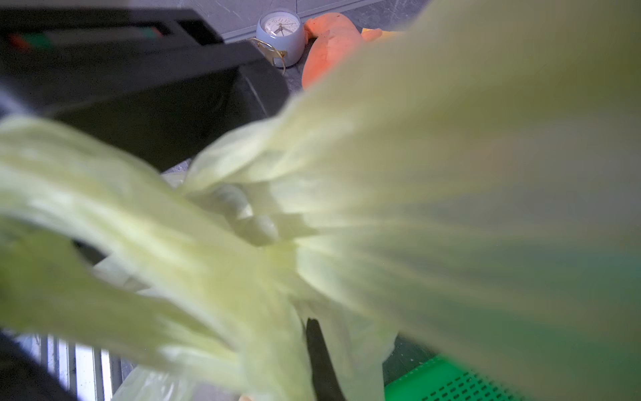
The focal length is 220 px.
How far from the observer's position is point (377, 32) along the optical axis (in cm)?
38.3

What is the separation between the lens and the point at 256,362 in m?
0.070

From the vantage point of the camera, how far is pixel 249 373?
0.064 m

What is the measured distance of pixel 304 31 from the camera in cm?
41.6

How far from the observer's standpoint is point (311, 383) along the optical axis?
0.200ft

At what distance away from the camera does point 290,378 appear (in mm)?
64

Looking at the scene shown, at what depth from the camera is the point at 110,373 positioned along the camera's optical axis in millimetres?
263

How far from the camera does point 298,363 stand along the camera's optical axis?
2.68 inches

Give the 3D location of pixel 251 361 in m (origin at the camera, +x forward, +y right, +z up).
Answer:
(0.075, -0.019, -0.050)

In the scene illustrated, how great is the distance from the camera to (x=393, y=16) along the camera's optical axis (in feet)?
1.508
